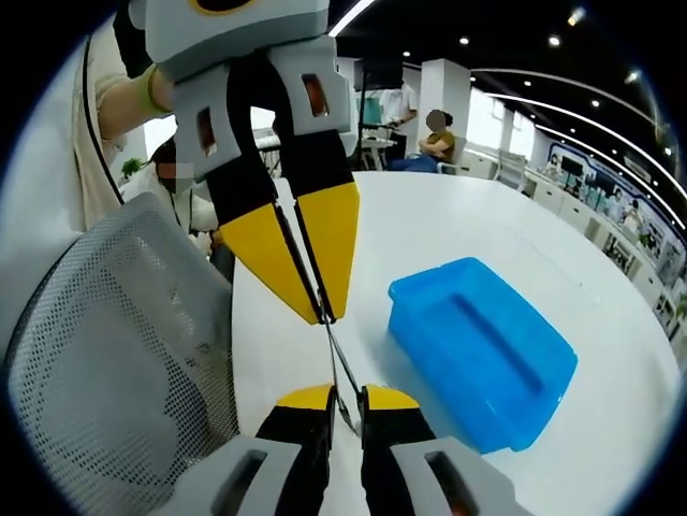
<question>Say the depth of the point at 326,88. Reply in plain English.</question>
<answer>The distance between the lens and the point at 326,88 is 64 millimeters.</answer>
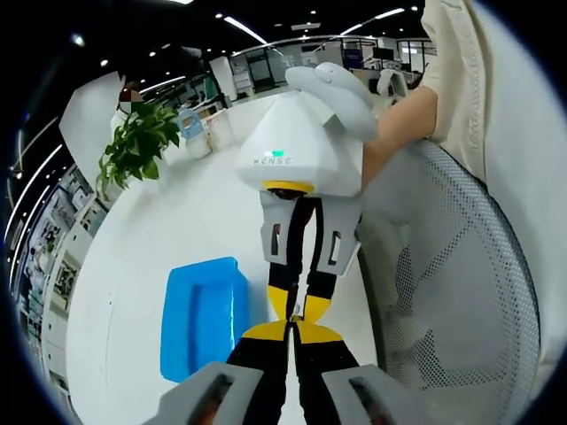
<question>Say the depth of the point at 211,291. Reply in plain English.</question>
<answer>The distance between the lens and the point at 211,291 is 260 millimeters.</answer>
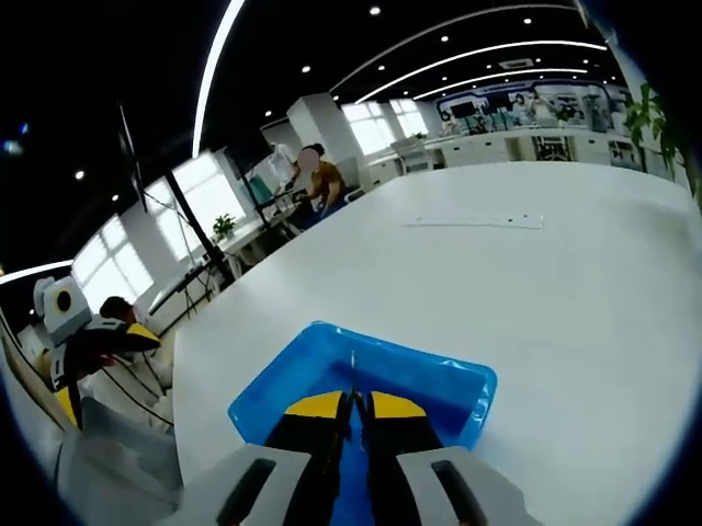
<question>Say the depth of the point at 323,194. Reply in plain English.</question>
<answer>The distance between the lens and the point at 323,194 is 2093 millimeters.</answer>
